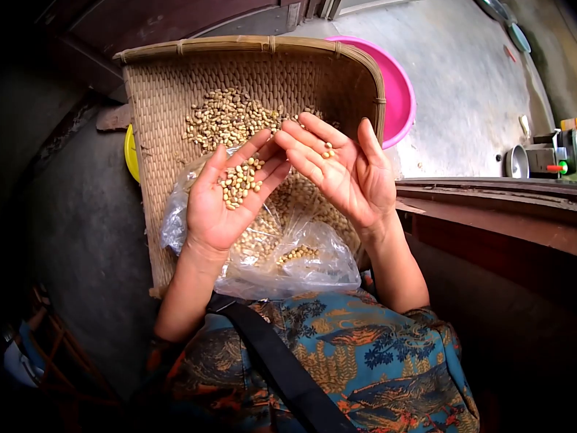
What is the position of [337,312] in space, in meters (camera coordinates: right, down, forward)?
(0.050, 0.098, 0.209)

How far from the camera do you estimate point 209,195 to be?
0.243 meters

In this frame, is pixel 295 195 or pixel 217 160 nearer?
pixel 217 160

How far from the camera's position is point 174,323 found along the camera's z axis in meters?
0.260

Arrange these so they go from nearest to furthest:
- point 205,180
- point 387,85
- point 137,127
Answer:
point 205,180 → point 137,127 → point 387,85

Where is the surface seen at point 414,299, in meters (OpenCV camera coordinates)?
(0.192, 0.128, 0.288)

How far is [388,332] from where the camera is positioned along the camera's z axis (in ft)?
0.593

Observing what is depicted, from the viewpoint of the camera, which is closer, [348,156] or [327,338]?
[327,338]

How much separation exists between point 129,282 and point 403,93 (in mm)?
1323

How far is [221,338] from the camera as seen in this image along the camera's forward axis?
0.194m

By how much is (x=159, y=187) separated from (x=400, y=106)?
2.180 feet

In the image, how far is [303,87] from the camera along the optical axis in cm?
31.7

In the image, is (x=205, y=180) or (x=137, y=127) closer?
(x=205, y=180)

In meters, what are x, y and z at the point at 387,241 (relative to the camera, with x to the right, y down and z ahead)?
(0.127, 0.032, 0.267)

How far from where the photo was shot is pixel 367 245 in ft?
0.928

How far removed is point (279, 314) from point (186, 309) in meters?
0.133

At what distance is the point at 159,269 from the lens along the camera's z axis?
370 millimetres

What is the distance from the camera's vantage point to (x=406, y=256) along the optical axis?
0.904ft

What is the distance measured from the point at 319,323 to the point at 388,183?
6.56 inches

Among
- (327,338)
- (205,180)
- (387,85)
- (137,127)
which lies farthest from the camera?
(387,85)

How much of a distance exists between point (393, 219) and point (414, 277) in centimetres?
10.4

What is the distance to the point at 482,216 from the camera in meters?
0.291

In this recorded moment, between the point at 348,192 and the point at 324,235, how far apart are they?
73 mm
